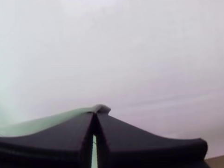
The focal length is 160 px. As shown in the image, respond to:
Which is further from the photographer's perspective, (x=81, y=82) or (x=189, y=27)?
(x=81, y=82)

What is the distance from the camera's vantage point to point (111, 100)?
0.487m

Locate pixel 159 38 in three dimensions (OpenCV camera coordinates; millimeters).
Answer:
(118, -109, 372)

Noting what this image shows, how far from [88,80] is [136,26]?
0.208 m

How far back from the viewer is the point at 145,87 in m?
0.445

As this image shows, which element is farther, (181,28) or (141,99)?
(141,99)

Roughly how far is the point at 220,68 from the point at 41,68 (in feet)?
1.788

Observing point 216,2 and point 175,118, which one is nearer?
point 216,2

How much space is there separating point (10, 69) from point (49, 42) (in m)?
0.225

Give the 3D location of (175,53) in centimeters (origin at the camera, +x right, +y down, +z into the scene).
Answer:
(16.3, -7.5, 38.2)

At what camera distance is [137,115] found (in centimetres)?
49.8

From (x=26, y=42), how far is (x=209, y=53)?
53.7cm

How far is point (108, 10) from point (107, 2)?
0.062 feet

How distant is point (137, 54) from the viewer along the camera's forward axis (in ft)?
1.319

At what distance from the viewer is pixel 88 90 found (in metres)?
0.485

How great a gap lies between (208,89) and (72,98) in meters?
0.428

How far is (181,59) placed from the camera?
15.23 inches

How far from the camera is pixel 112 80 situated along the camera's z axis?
453 millimetres

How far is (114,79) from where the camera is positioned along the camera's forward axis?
1.481ft

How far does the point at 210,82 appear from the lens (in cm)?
40.0

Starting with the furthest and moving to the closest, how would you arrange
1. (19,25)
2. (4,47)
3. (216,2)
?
(4,47)
(19,25)
(216,2)

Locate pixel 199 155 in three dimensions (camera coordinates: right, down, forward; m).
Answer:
(0.028, 0.023, 0.041)

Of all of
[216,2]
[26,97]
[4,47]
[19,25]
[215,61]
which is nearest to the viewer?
[216,2]
